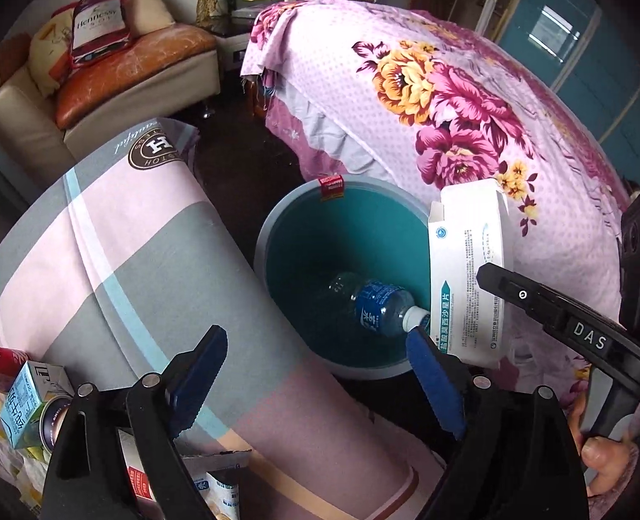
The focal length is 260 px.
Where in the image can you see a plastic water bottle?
(376, 308)

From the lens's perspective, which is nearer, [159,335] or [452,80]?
[159,335]

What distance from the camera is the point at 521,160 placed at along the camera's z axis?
229 millimetres

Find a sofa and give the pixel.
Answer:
(111, 89)

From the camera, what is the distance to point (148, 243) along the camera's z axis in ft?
0.59

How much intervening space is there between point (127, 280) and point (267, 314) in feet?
0.40

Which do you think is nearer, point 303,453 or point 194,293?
point 303,453

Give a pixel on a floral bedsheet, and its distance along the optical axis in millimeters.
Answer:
[426,97], 274 millimeters

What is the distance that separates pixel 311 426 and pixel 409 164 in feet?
1.21

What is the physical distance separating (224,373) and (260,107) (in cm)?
77.7

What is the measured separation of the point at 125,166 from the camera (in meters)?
0.21

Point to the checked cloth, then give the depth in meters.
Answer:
[128,263], 0.169 meters

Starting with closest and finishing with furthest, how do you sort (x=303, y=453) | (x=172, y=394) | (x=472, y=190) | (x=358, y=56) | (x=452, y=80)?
(x=172, y=394) < (x=303, y=453) < (x=472, y=190) < (x=452, y=80) < (x=358, y=56)

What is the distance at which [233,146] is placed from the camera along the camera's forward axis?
0.89 metres

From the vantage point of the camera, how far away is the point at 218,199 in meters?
0.80

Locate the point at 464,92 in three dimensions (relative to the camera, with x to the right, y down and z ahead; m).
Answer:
(0.196, -0.225, 0.246)

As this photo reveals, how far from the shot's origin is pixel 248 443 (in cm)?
13.5

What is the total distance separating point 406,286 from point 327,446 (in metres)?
0.29

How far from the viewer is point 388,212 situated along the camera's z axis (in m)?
0.33

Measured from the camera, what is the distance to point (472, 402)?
0.06 metres

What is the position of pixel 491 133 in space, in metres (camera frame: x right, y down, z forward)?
(0.221, -0.163, 0.243)
